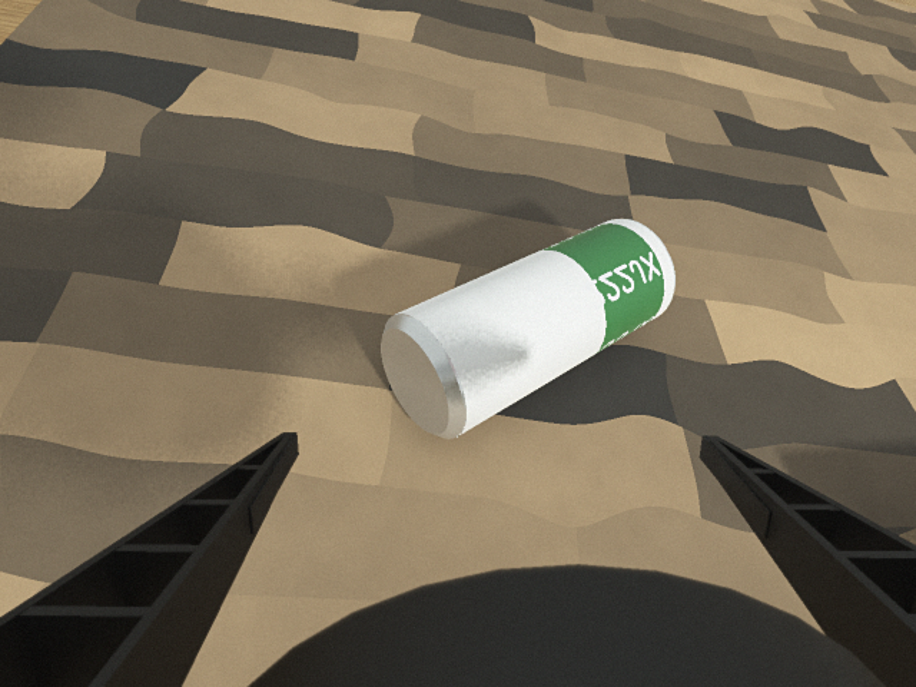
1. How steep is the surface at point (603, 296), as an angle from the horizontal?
34°
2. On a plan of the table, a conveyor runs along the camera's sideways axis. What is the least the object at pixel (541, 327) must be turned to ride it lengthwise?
37°
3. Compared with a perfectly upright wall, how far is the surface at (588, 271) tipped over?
83°
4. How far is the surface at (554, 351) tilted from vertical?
32°
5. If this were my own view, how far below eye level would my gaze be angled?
52°
